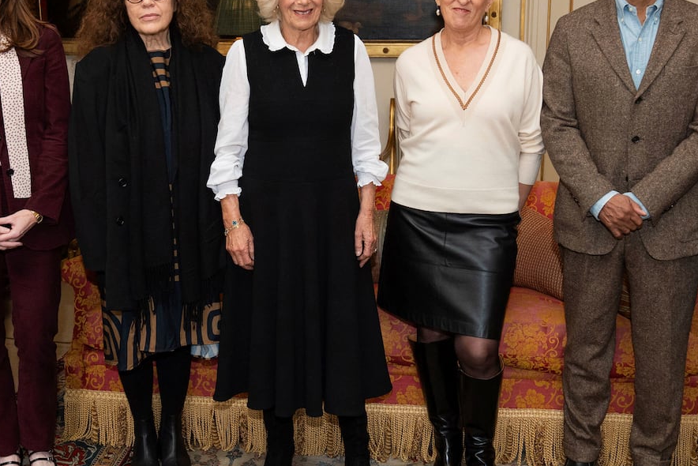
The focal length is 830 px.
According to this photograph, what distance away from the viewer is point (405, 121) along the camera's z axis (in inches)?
103

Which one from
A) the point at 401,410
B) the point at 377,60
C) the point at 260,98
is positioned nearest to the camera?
the point at 260,98

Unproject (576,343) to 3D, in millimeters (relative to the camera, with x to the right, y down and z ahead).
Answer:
(719, 348, 2682)

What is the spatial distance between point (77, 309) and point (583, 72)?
2020 millimetres

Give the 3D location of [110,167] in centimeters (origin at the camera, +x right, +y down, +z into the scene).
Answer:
(-72, -20, 249)

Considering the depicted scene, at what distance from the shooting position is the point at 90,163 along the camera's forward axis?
98.4 inches

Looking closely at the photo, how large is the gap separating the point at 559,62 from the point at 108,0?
1.39m

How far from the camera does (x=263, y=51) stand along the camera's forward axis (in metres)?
2.43

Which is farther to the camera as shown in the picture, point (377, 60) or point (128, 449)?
point (377, 60)

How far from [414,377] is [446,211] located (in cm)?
79

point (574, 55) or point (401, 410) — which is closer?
point (574, 55)

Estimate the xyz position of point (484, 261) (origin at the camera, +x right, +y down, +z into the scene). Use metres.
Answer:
(0.41, 0.08, 2.52)

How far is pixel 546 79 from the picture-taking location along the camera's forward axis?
2.59 m

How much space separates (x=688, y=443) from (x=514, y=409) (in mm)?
602

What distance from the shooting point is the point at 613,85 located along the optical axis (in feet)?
8.04

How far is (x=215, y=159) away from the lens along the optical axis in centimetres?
250

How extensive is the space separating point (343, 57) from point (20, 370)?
1.50 metres

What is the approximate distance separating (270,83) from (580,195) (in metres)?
0.98

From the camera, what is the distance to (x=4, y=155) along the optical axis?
100 inches

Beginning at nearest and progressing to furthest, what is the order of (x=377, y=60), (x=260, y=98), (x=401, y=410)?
(x=260, y=98) → (x=401, y=410) → (x=377, y=60)

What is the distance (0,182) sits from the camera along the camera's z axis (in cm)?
255

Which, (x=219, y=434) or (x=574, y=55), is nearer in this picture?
(x=574, y=55)

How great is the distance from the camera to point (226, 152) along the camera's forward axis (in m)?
2.48
